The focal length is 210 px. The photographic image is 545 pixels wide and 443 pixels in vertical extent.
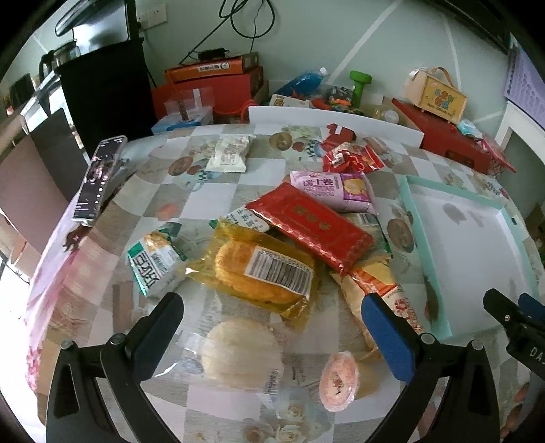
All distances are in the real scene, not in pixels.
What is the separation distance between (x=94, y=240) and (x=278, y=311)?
0.23 m

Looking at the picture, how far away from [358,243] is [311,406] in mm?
148

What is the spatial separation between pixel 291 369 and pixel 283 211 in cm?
14.3

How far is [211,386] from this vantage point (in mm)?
135

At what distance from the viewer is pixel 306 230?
184 millimetres

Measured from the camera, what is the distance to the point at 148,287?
160 millimetres

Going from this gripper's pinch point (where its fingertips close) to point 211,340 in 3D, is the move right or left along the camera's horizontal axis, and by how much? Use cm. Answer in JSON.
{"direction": "left", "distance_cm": 4.2}

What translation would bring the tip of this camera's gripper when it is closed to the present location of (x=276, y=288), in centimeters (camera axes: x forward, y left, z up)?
(1.6, -0.4, -0.4)

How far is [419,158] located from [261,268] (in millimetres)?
399

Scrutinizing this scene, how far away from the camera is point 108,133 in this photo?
360 mm

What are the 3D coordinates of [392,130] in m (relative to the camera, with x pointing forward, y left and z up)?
(0.364, -0.268, 0.230)

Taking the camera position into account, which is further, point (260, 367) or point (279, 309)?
point (279, 309)

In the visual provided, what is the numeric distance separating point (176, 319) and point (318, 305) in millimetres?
128

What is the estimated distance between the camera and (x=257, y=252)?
151 mm

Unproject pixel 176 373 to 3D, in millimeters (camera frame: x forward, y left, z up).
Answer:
(139, 82, -120)

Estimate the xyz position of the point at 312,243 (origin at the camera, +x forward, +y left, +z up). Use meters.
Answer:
(0.176, -0.035, -0.007)

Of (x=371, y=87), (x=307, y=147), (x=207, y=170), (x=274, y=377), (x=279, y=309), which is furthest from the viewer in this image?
(x=371, y=87)

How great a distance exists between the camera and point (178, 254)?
0.18m

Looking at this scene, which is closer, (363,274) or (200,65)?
(363,274)

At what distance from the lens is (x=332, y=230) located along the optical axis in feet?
0.61

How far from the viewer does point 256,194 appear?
26.3 centimetres

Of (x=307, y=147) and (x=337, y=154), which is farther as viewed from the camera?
(x=307, y=147)

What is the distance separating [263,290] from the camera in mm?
148

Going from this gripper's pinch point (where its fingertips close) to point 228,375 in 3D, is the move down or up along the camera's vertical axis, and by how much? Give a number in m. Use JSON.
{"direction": "down", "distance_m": 0.056}

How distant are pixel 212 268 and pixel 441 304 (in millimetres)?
210

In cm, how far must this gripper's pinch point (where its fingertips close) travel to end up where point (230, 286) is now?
3.7

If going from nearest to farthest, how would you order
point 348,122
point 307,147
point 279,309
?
point 279,309, point 307,147, point 348,122
